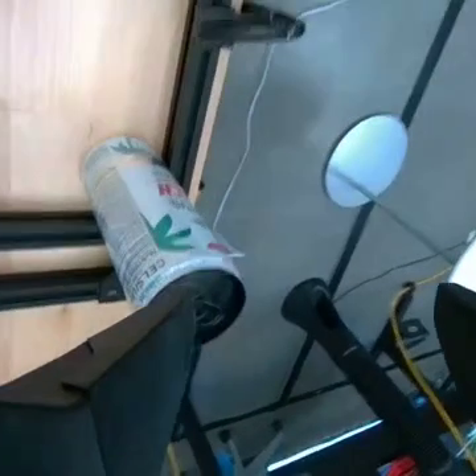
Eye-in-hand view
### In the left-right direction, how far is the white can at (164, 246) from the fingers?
left by 6.2 cm

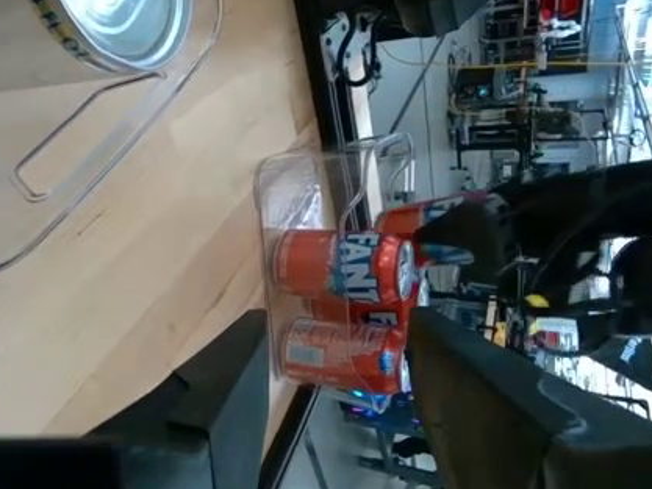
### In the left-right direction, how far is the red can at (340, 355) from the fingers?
right by 4.2 cm

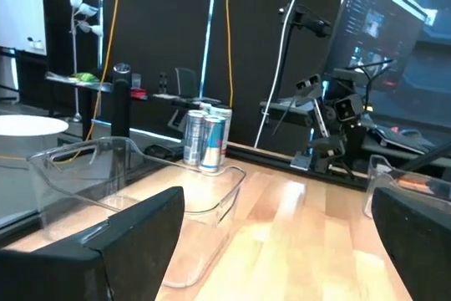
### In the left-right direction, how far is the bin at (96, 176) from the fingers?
left by 25.3 cm

